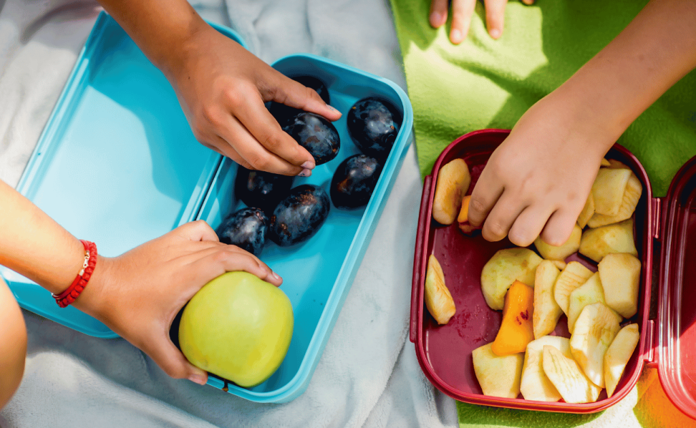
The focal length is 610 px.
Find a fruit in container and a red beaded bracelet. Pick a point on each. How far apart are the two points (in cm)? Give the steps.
Fruit in container: pixel (237, 329), depth ≈ 36.8 cm
Red beaded bracelet: pixel (80, 277), depth ≈ 37.7 cm
Offset in the image plane ≈ 10.3 cm
Depth offset = 37.7 - 36.8 = 0.9 cm
Straight-line distance = sqrt(offset in the image plane^2 + depth offset^2) = sqrt(10.3^2 + 0.9^2) = 10.3 cm
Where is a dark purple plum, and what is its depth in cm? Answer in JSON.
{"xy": [374, 126], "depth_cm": 42.3}
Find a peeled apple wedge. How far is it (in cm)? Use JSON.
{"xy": [593, 340], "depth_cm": 37.9}
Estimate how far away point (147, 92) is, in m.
0.488
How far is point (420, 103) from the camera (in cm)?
45.2
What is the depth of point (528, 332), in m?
0.397
